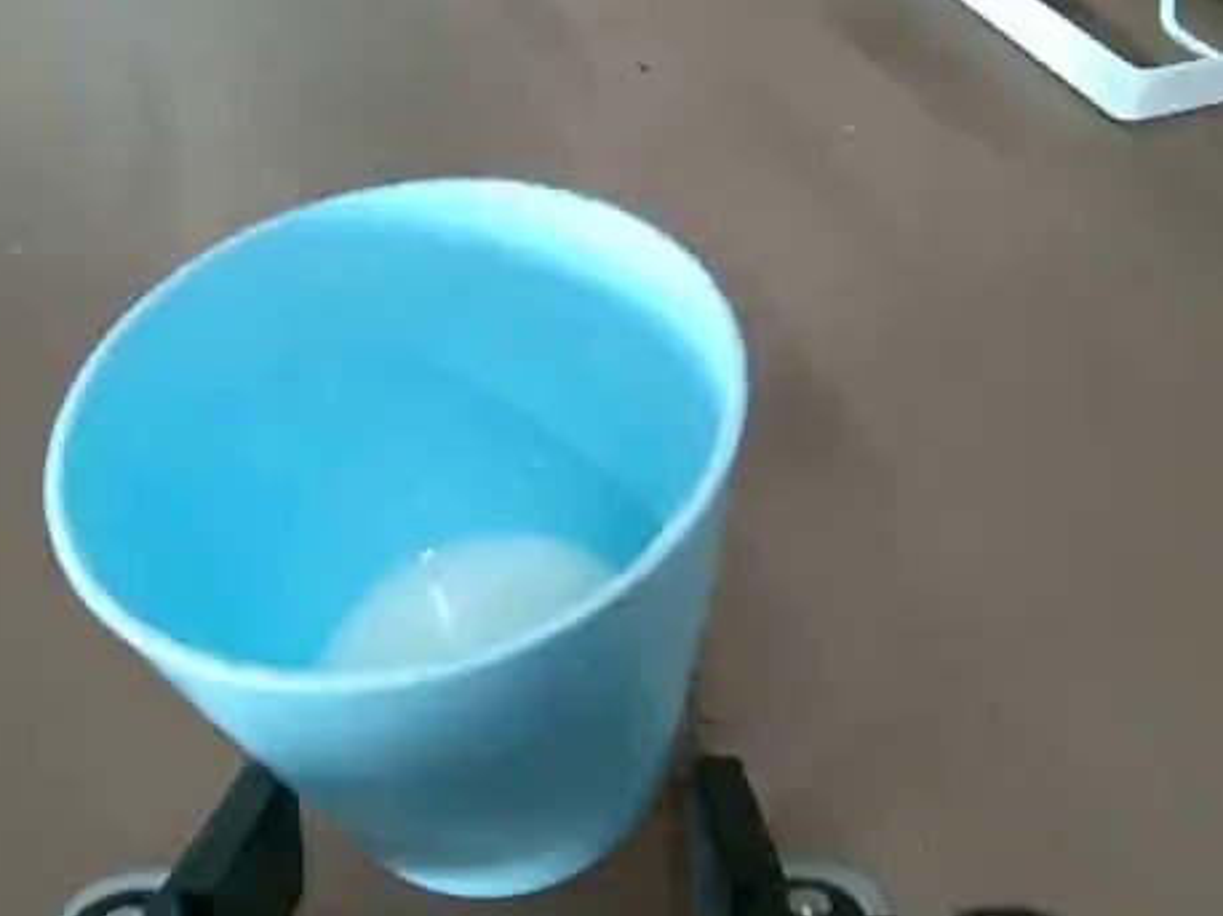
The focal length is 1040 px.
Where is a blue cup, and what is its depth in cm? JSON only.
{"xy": [412, 506], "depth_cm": 16.6}
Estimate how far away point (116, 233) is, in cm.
29.1
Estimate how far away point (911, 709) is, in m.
0.170
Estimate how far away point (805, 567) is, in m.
0.192
